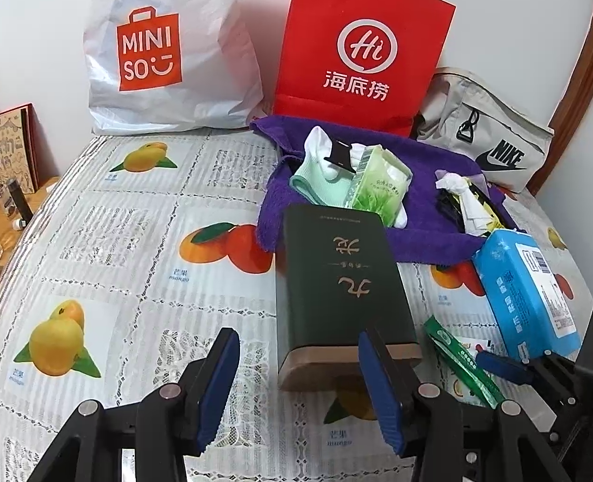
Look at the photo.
**Question:** Is the camera closer to the spot at (150, 123) than to the spot at (293, 436)?
**Answer:** no

**Question:** Give me the range from the camera to the spot at (253, 316). [cm]
**Answer:** roughly 21.1 cm

**Question:** Guess how far the spot at (170, 73) is from the lens. [cm]
**Answer:** roughly 27.2 cm

**Question:** Of the spot at (278, 465) and the spot at (368, 239), which has the smaller depth?
**Answer:** the spot at (278, 465)

**Question:** How far apart are the spot at (170, 73) and the spot at (382, 65) in real space, point to point? [cm]
**Answer:** roughly 28.5 cm

**Question:** Report the depth value at the spot at (382, 65). [cm]
**Answer:** roughly 35.1 cm

**Question:** How far from the spot at (278, 465) is the spot at (368, 239)? [cm]
**Answer:** roughly 16.4 cm

**Question:** Give the 3D distance separating the spot at (150, 123) and the spot at (253, 316). [cm]
**Answer:** roughly 30.1 cm

